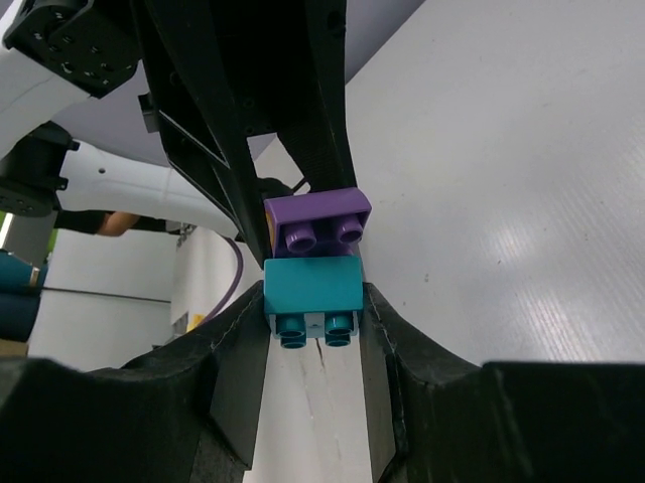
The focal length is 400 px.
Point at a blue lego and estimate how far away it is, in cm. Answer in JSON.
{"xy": [312, 294], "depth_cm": 12.9}
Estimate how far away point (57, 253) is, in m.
2.244
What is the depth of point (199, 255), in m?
0.951
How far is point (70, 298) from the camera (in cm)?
222.4
